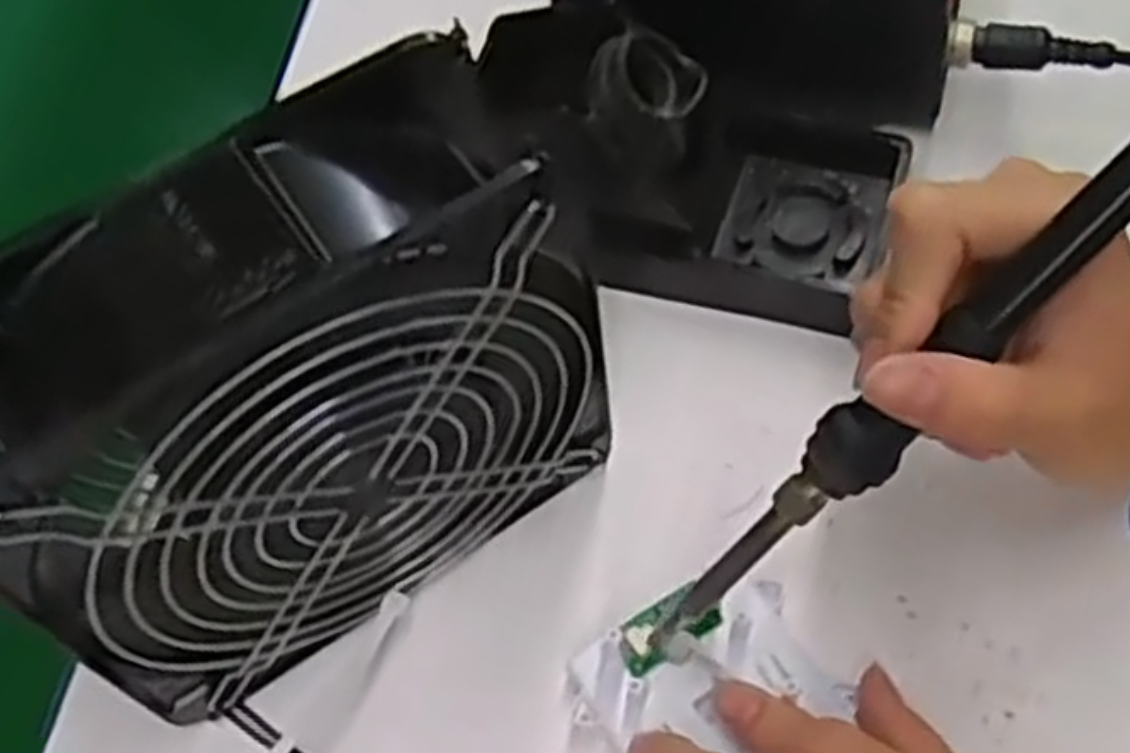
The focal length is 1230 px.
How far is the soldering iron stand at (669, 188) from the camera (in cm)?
42.1
